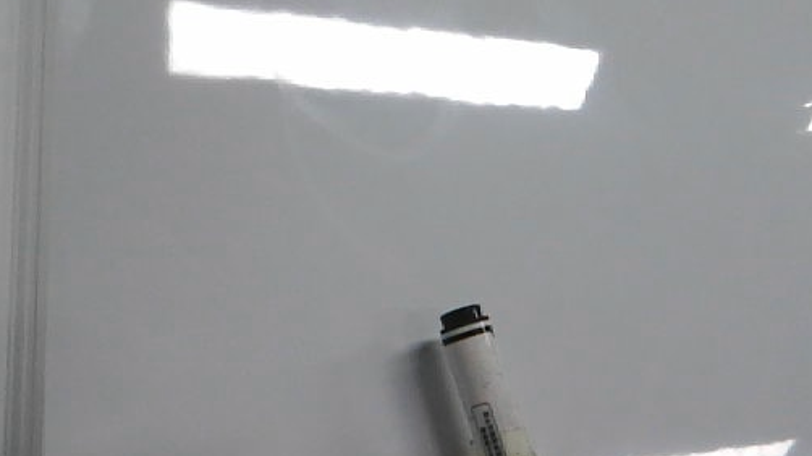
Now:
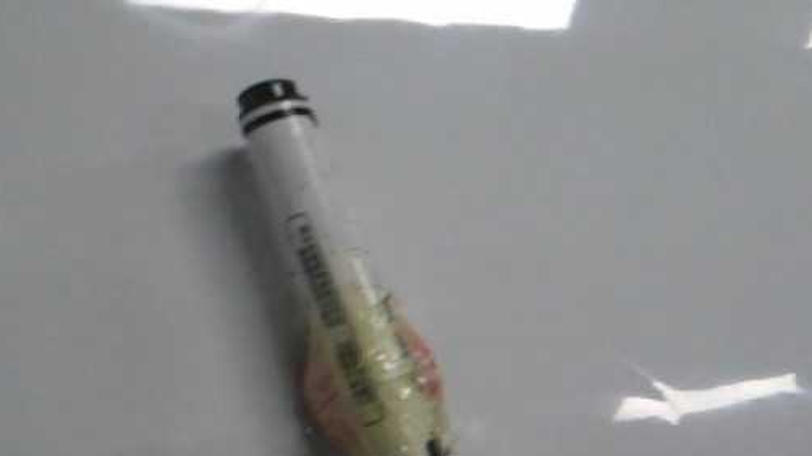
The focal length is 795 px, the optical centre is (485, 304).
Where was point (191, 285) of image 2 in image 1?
[399, 446]
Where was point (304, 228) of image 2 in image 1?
[486, 413]
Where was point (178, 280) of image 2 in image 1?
[391, 442]
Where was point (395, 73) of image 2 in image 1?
[537, 281]
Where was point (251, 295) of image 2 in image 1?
[437, 452]
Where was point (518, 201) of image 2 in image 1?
[620, 376]
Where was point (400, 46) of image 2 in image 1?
[541, 260]
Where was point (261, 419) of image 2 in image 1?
out of view
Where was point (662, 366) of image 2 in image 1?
out of view
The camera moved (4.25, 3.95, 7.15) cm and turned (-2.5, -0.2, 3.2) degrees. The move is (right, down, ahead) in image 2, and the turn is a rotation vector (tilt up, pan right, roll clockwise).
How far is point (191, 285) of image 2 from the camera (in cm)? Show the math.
Match in image 1: (399, 446)
Lens distortion: small
With the camera's turn undone = (399, 446) rotated by (2.5, 0.2, -3.2) degrees = (409, 415)
Parallax in x = 409 - 191 = 218 px
Pixels from centre = 409 - 485 = -76 px
Depth = (focal length · move right - pixels from centre · move ahead) / parallax = (795 · 4.25 - (-76) · 7.15) / 218 = (3378.75 - (-543.4)) / 218 = 3922.15 / 218 = 18.0 cm
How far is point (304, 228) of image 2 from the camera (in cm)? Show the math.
Match in image 1: (486, 413)
Lens distortion: small
With the camera's turn undone = (486, 413) rotated by (2.5, 0.2, -3.2) degrees = (494, 378)
Parallax in x = 494 - 304 = 190 px
Pixels from centre = 494 - 485 = 9 px
Depth = (focal length · move right - pixels from centre · move ahead) / parallax = (795 · 4.25 - 9 · 7.15) / 190 = (3378.75 - 64.35) / 190 = 3314.4 / 190 = 17.4 cm
